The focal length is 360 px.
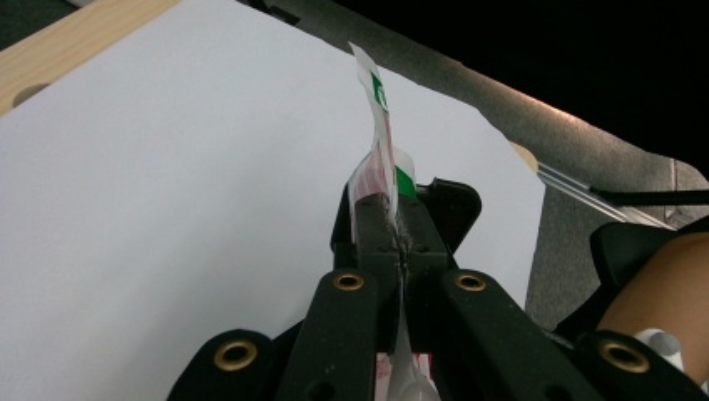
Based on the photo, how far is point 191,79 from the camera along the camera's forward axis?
1.302 ft

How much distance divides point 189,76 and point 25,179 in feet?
0.59

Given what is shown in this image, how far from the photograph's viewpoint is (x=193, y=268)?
29.5cm

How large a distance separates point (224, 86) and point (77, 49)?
187 mm

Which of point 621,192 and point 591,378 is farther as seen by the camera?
point 621,192

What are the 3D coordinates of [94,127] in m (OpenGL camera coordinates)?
(-0.249, 0.070, -0.345)

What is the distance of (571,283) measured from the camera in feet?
3.56

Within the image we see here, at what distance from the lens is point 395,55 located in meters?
1.46

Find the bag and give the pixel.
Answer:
[380,179]

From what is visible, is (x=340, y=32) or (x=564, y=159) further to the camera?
(x=340, y=32)

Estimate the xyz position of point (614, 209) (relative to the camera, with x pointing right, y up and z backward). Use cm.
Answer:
(90.3, -3.2, -125.2)

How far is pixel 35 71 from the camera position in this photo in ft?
1.29

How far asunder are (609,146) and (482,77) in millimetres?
567

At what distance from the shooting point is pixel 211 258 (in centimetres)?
30.2

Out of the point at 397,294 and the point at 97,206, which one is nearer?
the point at 397,294

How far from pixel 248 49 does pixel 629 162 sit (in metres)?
1.53

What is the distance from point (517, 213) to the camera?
0.38 metres

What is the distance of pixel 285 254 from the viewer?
315 mm
